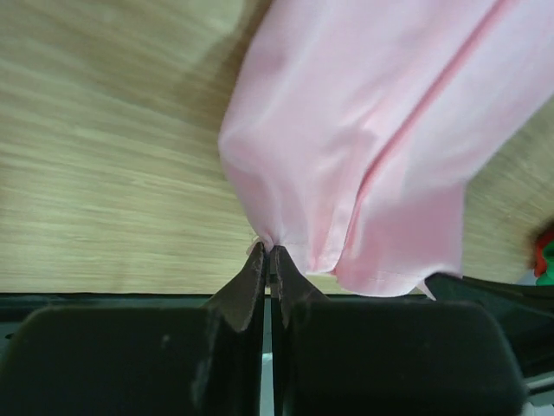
How far is pixel (40, 170) from me, looking through this camera? (Unit: millimeters)
Answer:
154 millimeters.
From the viewpoint of this shot, is pixel (523, 35) under 320 millimeters away?
Answer:
Yes
Along the viewing direction, how far away is pixel (35, 386)? (Unit: millimeters)
Answer:
Looks like 29 millimeters.
What distance is pixel (202, 163) from the camera at? (Unit: millimeters)
Answer:
About 186 millimeters.
Based on this photo, what's the distance between pixel (328, 71) and pixel (40, 170)? (Unit: millimeters)
Answer:
146 millimeters
From the camera, how far is pixel (328, 71)? (Unit: millimeters)
Answer:
The camera is 174 millimeters from pixel (328, 71).
What is the distance between the camera and pixel (184, 341)? (Unit: millimeters)
Answer:
31 millimeters or so.
